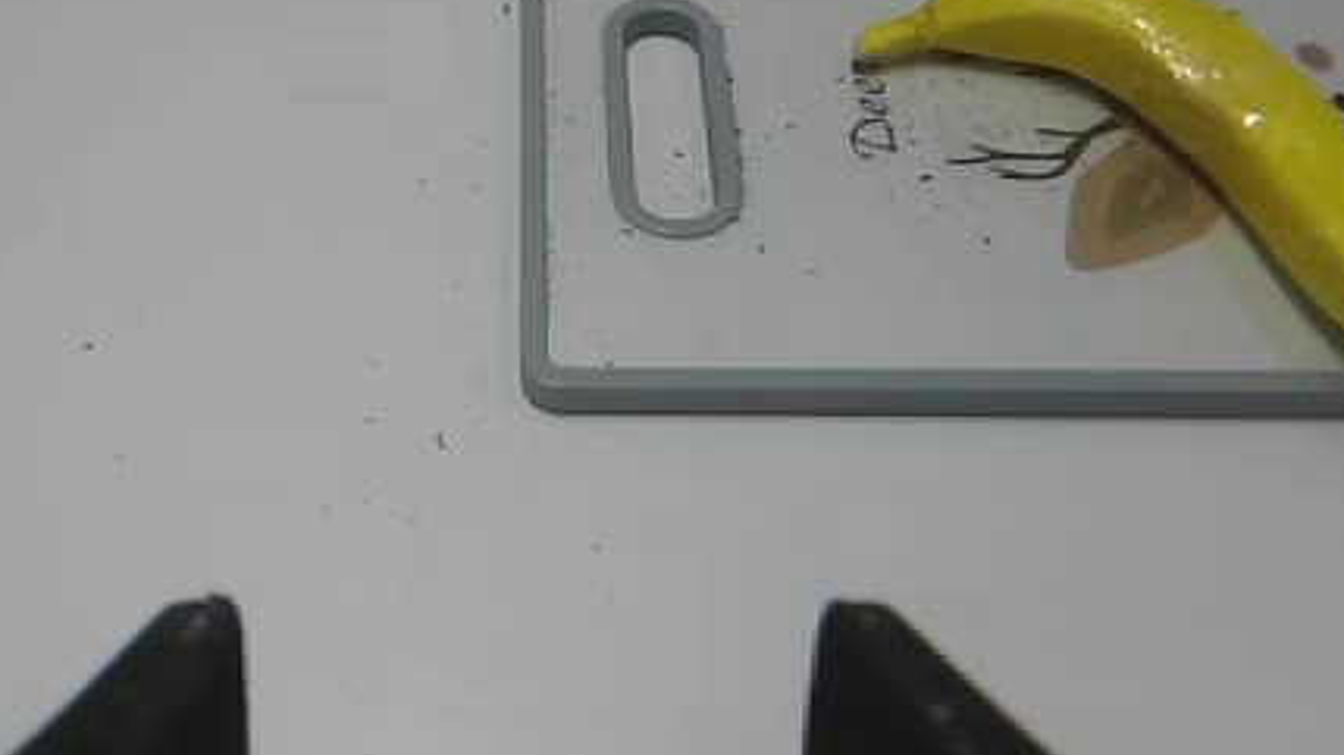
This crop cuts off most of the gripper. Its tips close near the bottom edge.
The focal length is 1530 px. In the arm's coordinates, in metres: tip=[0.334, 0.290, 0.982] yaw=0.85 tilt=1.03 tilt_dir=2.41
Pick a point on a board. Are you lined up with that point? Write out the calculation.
Board: pixel (584, 167)
Spot straight below the gripper: below the picture
Gap right in the picture ~ 0.027 m
Gap up in the picture ~ 0.280 m
Picture right, in the arm's axes = (cos(yaw), sin(yaw)) = (cos(0.85), sin(0.85)) = (0.660, 0.751)
Picture up, in the arm's axes = (-sin(yaw), cos(yaw)) = (-0.751, 0.660)
Move = gap right * picture right + gap up * picture up = 0.027 * (0.660, 0.751) + 0.280 * (-0.751, 0.660) = (-0.192, 0.205) m
New position = tip + move = (0.334, 0.290) + (-0.192, 0.205) = (0.142, 0.495) m
Length of the move = sqrt((-0.192)**2 + 0.205**2) = 0.281 m
Lined up (within 0.02 m)? 0.281 >= 0.02, so no
